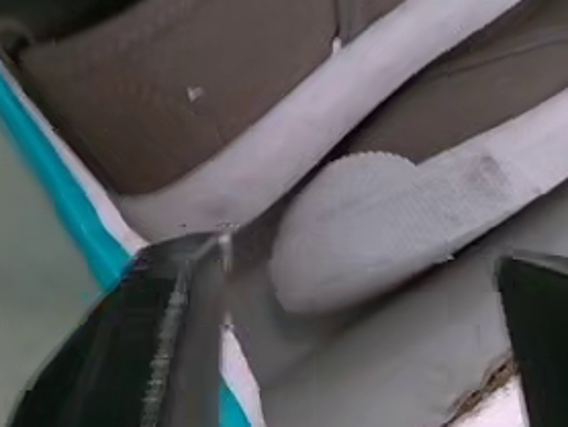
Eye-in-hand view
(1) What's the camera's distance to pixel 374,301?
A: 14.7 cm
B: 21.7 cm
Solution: B: 21.7 cm
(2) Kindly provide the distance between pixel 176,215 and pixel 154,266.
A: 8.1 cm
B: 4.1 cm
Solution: A: 8.1 cm
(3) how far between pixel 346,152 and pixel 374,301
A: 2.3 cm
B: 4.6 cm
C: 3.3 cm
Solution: B: 4.6 cm
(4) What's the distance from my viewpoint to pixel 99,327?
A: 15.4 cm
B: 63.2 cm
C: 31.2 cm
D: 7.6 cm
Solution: D: 7.6 cm
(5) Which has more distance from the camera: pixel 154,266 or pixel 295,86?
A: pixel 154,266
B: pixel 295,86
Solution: B: pixel 295,86
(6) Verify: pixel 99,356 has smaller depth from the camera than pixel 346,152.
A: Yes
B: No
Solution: A: Yes
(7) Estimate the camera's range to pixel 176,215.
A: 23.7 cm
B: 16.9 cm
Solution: B: 16.9 cm
